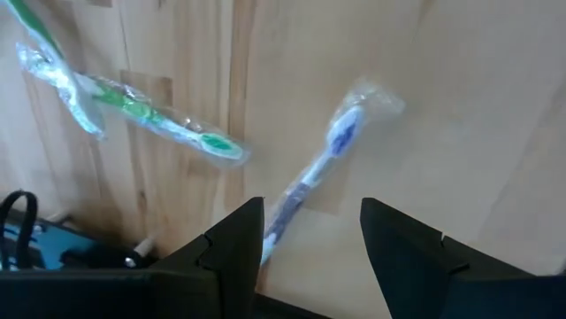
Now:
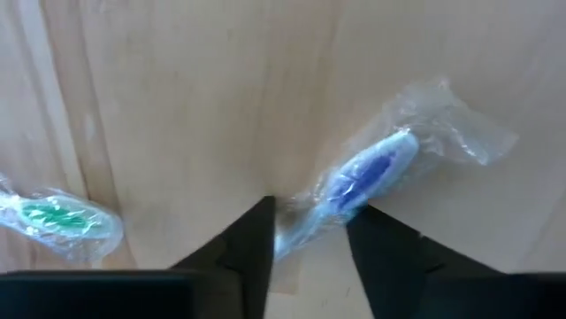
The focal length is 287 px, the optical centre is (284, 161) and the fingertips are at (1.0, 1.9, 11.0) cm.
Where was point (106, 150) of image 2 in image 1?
[244, 112]
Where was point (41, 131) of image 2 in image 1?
[213, 95]
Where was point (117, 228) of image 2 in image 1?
[242, 154]
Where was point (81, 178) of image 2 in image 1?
[227, 123]
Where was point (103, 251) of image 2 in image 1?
[230, 166]
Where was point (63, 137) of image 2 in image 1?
[224, 101]
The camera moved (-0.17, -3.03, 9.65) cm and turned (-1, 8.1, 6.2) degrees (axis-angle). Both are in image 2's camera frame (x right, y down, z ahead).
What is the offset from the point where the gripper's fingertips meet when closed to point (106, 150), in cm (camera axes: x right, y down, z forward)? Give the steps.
In image 1: (244, 112)
Lens distortion: small
Without the rotation = (244, 112) rotated by (1, -8.1, -6.2) degrees = (196, 112)
Parallax in x = 196 - 106 = 90 px
Pixels from centre = 196 - 284 = -88 px
Depth = (focal length * move right - pixels from centre * move ahead) / parallax = (287 * (-0.17) - (-88) * 9.65) / 90 = (-48.79 - (-849.2)) / 90 = 800.41 / 90 = 8.9 cm
Right of the camera = (x - centre x) * depth / focal length = (106 - 284) * 8.9 / 287 = -5.5 cm
Down from the camera = (y - centre y) * depth / focal length = (150 - 161) * 8.9 / 287 = -0.3 cm
From the fingertips = (right, down, depth) - fingertips = (-5.5, -0.3, 8.9) - (1.0, 1.9, 11.0) = (-6.5, -2.2, -2.1) cm
Between the fingers? no
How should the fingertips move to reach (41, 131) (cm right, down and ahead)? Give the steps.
In image 1: (213, 95)
Lens distortion: small
Without the rotation = (213, 95) rotated by (1, -8.1, -6.2) degrees = (160, 97)
Parallax in x = 160 - 41 = 119 px
Pixels from centre = 160 - 284 = -124 px
Depth = (focal length * move right - pixels from centre * move ahead) / parallax = (287 * (-0.17) - (-124) * 9.65) / 119 = (-48.79 - (-1196.6)) / 119 = 1147.81 / 119 = 9.6 cm
Right of the camera = (x - centre x) * depth / focal length = (41 - 284) * 9.6 / 287 = -8.1 cm
Down from the camera = (y - centre y) * depth / focal length = (131 - 161) * 9.6 / 287 = -1.0 cm
From the fingertips = (right, down, depth) - fingertips = (-8.1, -1.0, 9.6) - (1.0, 1.9, 11.0) = (-9.1, -2.9, -1.4) cm
Between the fingers? no
